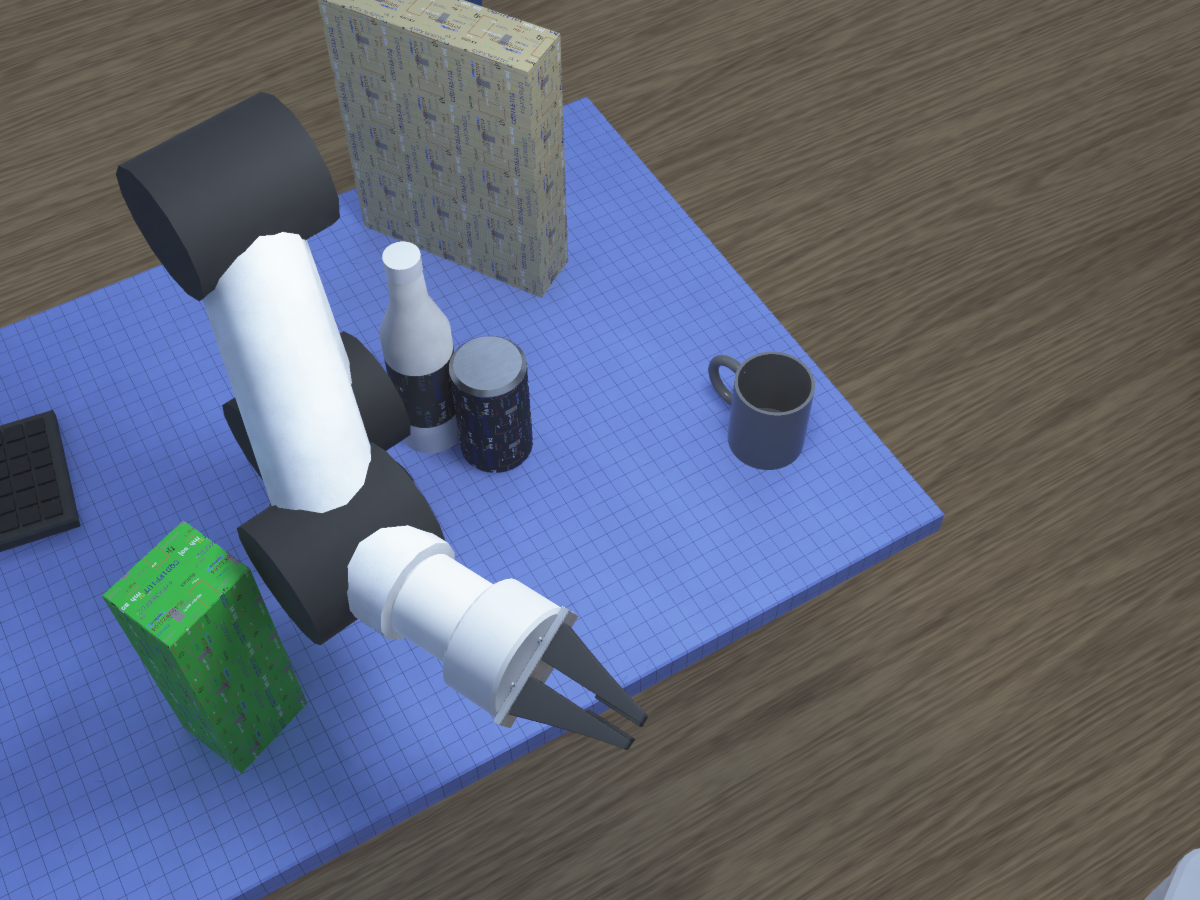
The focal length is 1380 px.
**Question:** Please determine how far apart the can at pixel column 492, row 403 and the box at pixel column 455, row 132 are. In metres, please. Leave out the unit.
**Answer:** 0.26

**Question:** How much deeper does the spot at column 482, row 864 sit in the image than the spot at column 121, row 638? In metres, please. Leave out the unit.
**Answer:** 0.75

**Question:** What distance separates the bottle at pixel column 418, row 351 from the camera? In metres, please. Leave out the unit.
**Answer:** 1.14

**Question:** Checking: how far is the mug at pixel column 769, row 393 from my camera right now? In metres, please. Leave out the unit.
**Answer:** 1.27

**Question:** How much distance separates the camera from the box at pixel column 455, row 132? In metres, please. Leave out the unit.
**Answer:** 1.24

**Question:** Compare the depth of the spot at column 51, row 523 and the spot at column 228, row 869. Which is farther?
**Answer:** spot at column 51, row 523

**Question:** If I'm looking through this camera, how far away is the can at pixel column 492, row 403? In metres, please. Leave out the unit.
**Answer:** 1.16

